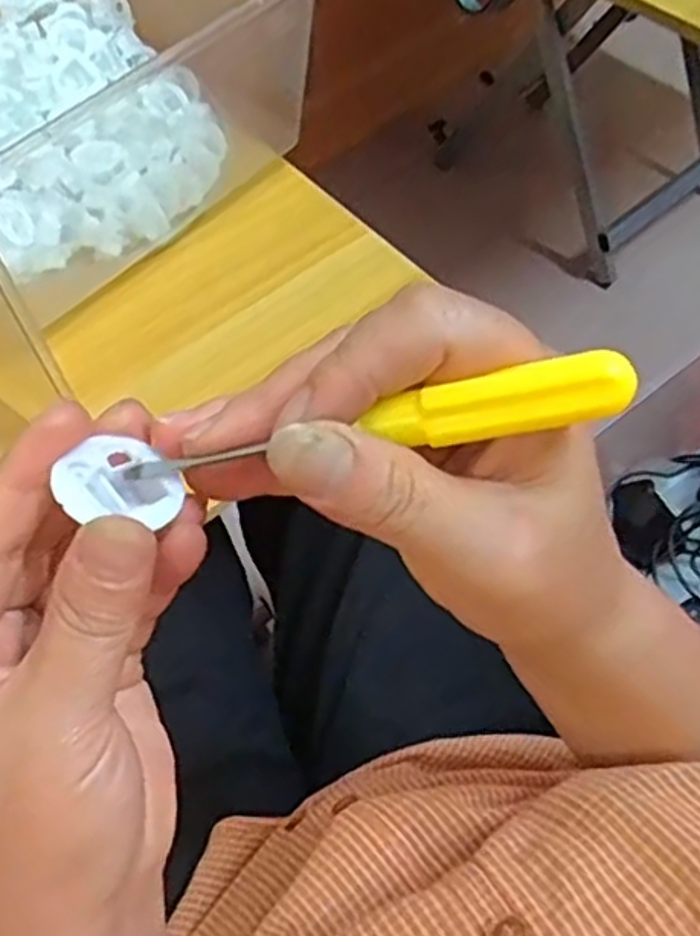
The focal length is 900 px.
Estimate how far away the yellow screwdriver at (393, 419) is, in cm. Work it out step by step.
Edge pixels: (122, 481), (638, 377)
True size parallel to the image plane ≈ 12.8 cm
Apparent size = √((638 − 122)² + (481 − 377)²) = 526 px
Depth = focal length × true size ÷ apparent size = 900 × 12.8 ÷ 526 = 21.9 cm
